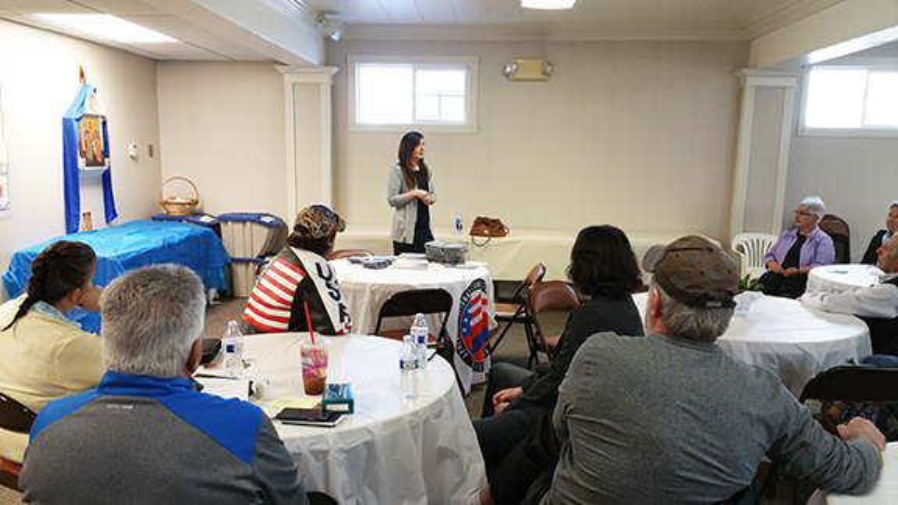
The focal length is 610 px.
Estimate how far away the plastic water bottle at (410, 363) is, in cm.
204.9
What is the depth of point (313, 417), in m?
1.756
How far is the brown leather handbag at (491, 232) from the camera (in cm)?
615.6
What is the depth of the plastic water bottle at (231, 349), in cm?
213.5
